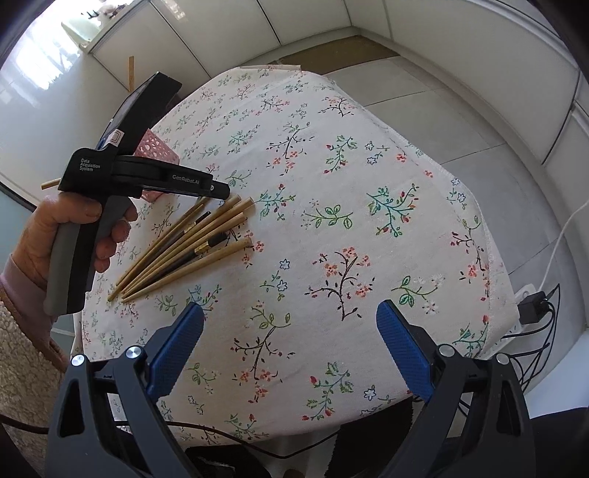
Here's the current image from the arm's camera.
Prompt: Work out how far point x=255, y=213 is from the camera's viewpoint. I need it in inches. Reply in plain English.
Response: The camera is separated from point x=255, y=213 by 9.0 inches.

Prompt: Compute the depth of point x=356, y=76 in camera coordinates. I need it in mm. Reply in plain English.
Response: Along the camera's viewing axis, point x=356, y=76 is 661 millimeters out.

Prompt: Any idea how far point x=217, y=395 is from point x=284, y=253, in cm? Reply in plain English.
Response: The segment joining point x=217, y=395 and point x=284, y=253 has a length of 15.1 centimeters.

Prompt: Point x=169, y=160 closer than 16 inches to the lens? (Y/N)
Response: Y

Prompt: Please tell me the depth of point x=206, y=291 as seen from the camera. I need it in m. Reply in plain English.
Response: In this image, the depth of point x=206, y=291 is roughly 0.215 meters.

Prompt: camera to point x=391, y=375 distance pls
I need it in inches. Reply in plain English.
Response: Seen from the camera, point x=391, y=375 lies at a depth of 5.2 inches.

